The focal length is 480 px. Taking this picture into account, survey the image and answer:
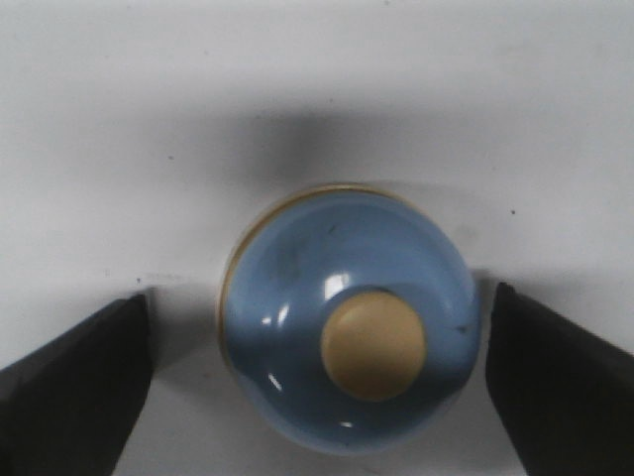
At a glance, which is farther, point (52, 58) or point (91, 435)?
point (52, 58)

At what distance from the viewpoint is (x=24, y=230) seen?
12.4 centimetres

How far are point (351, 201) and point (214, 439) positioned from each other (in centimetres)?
7.5

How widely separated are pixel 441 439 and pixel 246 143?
9.8 cm

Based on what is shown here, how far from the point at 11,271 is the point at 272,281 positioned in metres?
0.07

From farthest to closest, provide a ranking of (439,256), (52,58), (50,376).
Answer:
(52,58) → (439,256) → (50,376)

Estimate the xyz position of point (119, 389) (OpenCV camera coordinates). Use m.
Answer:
(-0.042, 0.037, 0.104)

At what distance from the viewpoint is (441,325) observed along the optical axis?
9.9cm

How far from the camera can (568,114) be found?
13.9cm

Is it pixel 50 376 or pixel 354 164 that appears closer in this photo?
pixel 50 376

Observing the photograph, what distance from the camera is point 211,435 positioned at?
13.0 cm

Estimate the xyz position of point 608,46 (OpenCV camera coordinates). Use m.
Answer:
(0.083, -0.048, 0.140)

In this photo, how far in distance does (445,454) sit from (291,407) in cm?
6.3

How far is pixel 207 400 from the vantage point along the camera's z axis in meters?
0.13

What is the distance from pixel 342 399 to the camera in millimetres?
96

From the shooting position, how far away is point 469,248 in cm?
13.7

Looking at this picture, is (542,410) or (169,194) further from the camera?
(169,194)

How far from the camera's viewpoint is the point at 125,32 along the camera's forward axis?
12.6 cm

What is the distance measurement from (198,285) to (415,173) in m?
0.07

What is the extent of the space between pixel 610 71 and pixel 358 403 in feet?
0.39

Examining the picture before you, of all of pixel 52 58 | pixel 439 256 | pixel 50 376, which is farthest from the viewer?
pixel 52 58

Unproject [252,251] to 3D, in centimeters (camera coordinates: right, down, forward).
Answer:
(-1.4, 0.8, 10.6)

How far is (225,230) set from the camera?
0.13 metres
